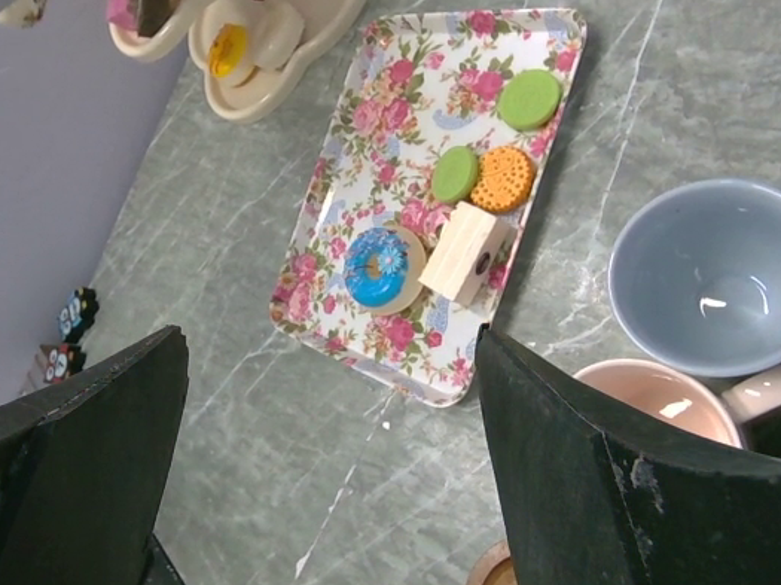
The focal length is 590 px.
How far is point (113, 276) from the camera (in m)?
0.76
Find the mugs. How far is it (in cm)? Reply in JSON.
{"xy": [720, 273], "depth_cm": 29.9}
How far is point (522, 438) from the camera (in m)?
0.11
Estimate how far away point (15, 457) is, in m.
0.07
